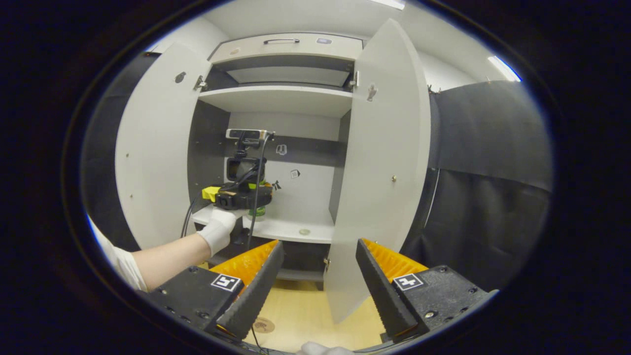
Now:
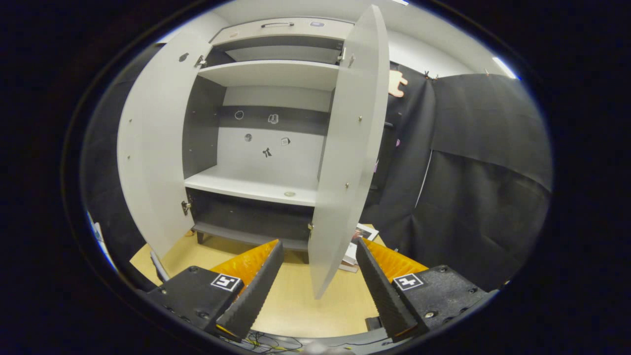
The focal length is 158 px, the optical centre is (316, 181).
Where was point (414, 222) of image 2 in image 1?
[424, 241]
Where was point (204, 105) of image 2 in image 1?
[208, 135]
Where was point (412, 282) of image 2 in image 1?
on the gripper
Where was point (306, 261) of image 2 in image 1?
[322, 289]
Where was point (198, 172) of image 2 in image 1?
[205, 206]
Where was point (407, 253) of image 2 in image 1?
hidden
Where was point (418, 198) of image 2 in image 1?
[427, 218]
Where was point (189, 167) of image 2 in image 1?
[196, 201]
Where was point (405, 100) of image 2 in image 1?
hidden
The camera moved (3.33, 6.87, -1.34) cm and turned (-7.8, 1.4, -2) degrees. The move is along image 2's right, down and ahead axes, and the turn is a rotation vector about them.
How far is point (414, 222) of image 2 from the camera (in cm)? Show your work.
In image 1: (424, 241)
Lens distortion: too large to triangulate
Estimated depth ~ 108.6 cm
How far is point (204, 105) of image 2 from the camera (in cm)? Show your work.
In image 1: (208, 135)
Lens distortion: too large to triangulate
Estimated depth ~ 43.4 cm
